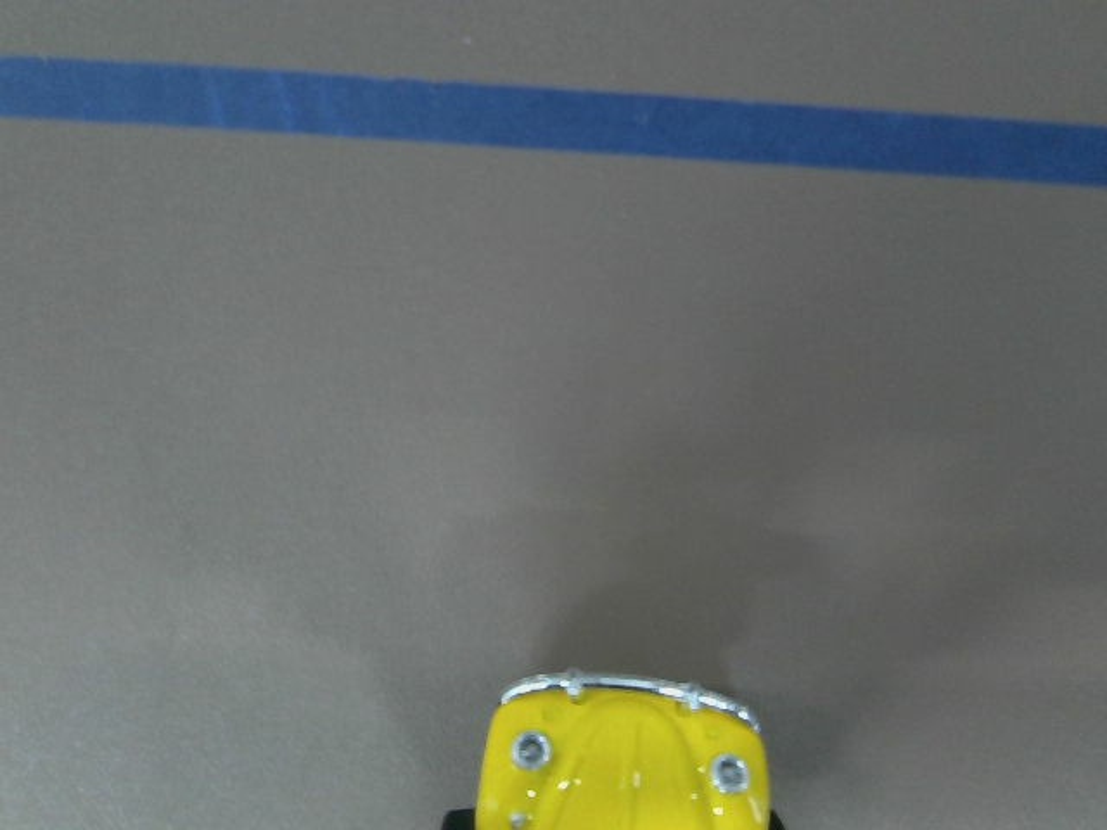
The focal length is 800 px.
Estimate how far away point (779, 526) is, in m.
0.15
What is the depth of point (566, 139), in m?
0.14
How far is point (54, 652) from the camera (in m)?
0.16
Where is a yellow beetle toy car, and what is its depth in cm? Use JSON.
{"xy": [590, 751], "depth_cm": 12.7}
